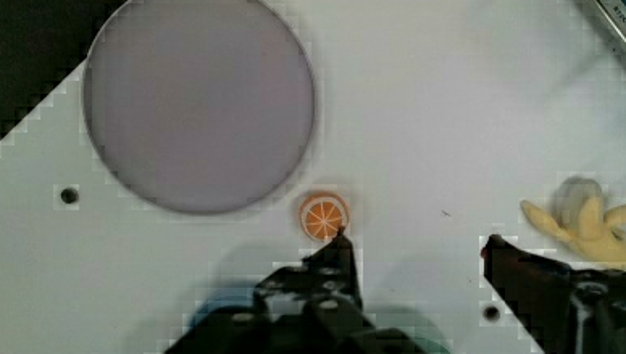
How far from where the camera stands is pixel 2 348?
0.540m

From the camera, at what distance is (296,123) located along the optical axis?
0.515 meters

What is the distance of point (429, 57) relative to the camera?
1.779 ft

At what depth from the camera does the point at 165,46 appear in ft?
1.645

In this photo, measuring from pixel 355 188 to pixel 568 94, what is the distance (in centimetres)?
25.6

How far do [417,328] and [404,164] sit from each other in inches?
6.95

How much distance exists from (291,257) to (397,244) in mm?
116

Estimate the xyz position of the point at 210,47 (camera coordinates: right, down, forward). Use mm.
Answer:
(-104, -131, 505)

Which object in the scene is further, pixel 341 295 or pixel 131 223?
pixel 131 223

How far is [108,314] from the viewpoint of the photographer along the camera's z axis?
0.543 meters

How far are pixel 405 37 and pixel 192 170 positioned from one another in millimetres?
269

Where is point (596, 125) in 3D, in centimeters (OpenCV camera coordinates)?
(31.0, -5.7, 53.9)

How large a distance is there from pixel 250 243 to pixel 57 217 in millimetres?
208

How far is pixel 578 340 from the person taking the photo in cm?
12.1

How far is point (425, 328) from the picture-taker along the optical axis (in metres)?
0.534

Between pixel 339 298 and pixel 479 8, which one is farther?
pixel 479 8

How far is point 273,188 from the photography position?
0.521 m

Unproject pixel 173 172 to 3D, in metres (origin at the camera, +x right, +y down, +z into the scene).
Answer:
(-0.142, -0.005, 0.512)

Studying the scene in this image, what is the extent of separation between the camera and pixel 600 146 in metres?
0.538

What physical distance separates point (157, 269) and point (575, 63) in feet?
1.664

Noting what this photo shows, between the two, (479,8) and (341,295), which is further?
(479,8)
